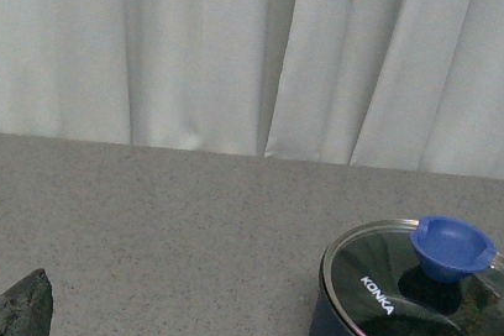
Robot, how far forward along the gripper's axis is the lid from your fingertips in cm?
Roughly 18.7 cm ahead of the tips.
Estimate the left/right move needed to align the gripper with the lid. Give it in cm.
About 13.0 cm right.
